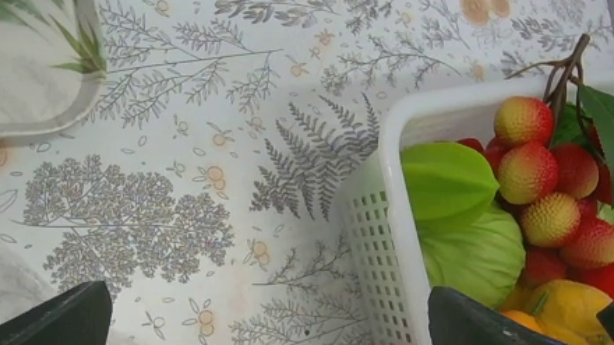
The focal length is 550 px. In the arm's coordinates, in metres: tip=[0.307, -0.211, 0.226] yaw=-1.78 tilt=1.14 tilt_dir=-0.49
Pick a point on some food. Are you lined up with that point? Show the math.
Food: at (551, 221)
Spot straight below the gripper: (91, 318)
Error right in the image ≈ 0.248 m
Error up in the image ≈ 0.063 m
Image right, in the arm's axes = (cos(yaw), sin(yaw)) = (cos(-1.78), sin(-1.78)) = (-0.208, -0.978)
Image up, in the arm's axes = (-sin(yaw), cos(yaw)) = (0.978, -0.208)
Move = error right × image right + error up × image up = 0.248 × (-0.208, -0.978) + 0.063 × (0.978, -0.208) = (0.010, -0.256) m
Goal = tip + move = (0.307, -0.211) + (0.010, -0.256) = (0.317, -0.467) m
Length of the move = √(0.010² + (-0.256)²) = 0.256 m
Lined up (within 0.02 m)? 0.256 ≥ 0.02, so no
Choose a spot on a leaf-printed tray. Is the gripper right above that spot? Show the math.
Leaf-printed tray: at (2, 60)
Spot straight below the gripper: (91, 318)
Error right in the image ≈ -0.062 m
Error up in the image ≈ 0.143 m
Image right, in the arm's axes = (cos(yaw), sin(yaw)) = (cos(-1.78), sin(-1.78)) = (-0.208, -0.978)
Image up, in the arm's axes = (-sin(yaw), cos(yaw)) = (0.978, -0.208)
Move = error right × image right + error up × image up = -0.062 × (-0.208, -0.978) + 0.143 × (0.978, -0.208) = (0.153, 0.031) m
Goal = tip + move = (0.307, -0.211) + (0.153, 0.031) = (0.460, -0.180) m
Length of the move = √(0.153² + 0.031²) = 0.156 m
Lined up (within 0.02 m)? 0.156 ≥ 0.02, so no
